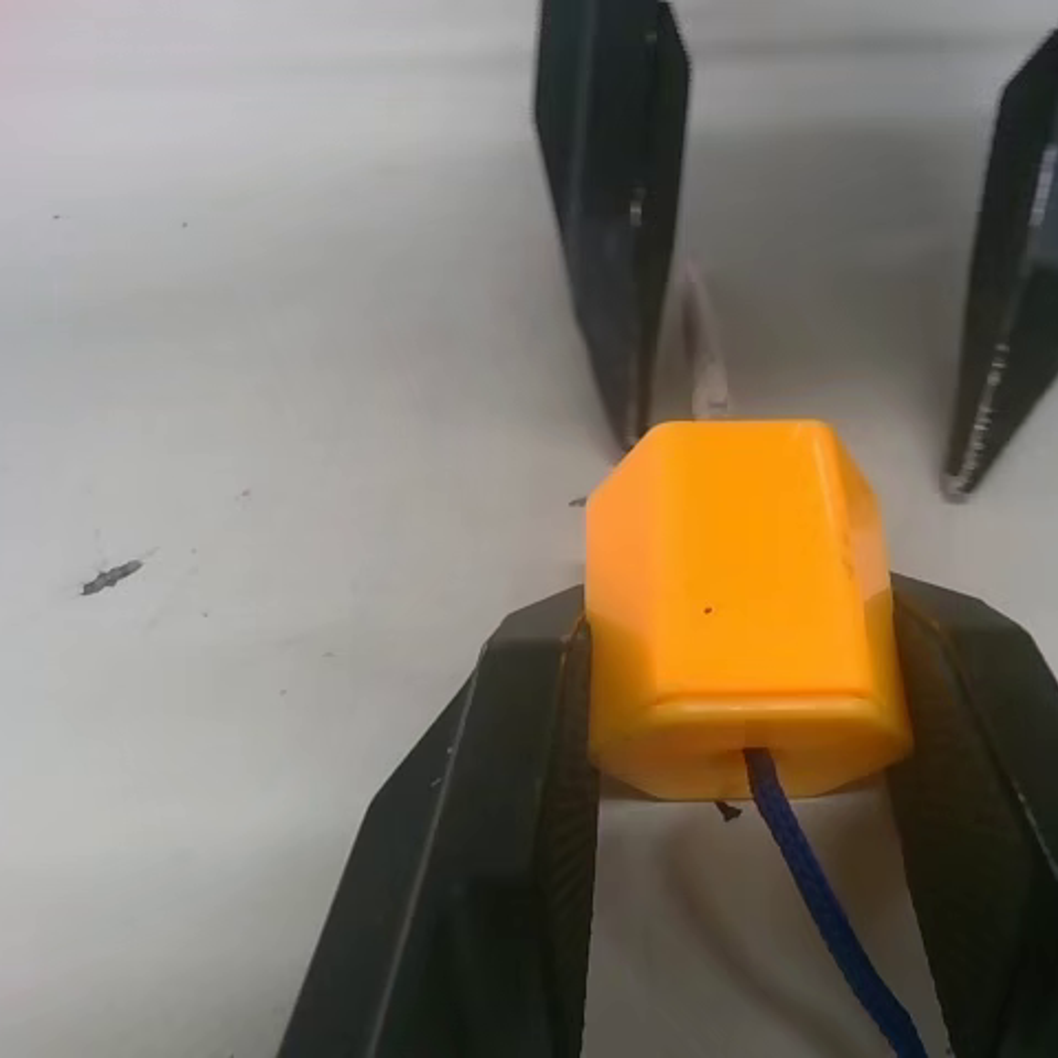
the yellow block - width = 3.0 cm
